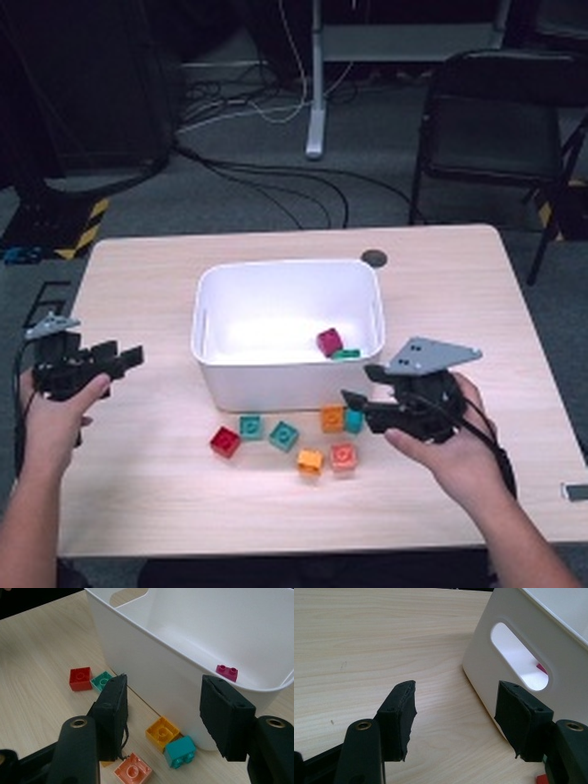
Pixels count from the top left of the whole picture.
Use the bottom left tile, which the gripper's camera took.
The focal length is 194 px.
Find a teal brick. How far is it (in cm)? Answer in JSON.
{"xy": [180, 751], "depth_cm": 22.0}
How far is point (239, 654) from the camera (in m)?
0.319
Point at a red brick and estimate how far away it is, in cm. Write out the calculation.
Location: (80, 678)
Edge pixels: (79, 668), (81, 691)
Span in pixels = √((81 - 79)² + (691 - 668)²) = 23 px
Real span ≈ 3.7 cm
Distance = focal length · real span / span in pixels = 194 · 3.7 / 23 = 31.2 cm
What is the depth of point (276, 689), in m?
0.132
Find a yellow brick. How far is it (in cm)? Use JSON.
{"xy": [162, 732], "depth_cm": 25.3}
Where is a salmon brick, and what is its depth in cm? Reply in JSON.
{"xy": [134, 770], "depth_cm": 21.9}
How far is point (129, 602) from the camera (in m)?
0.325
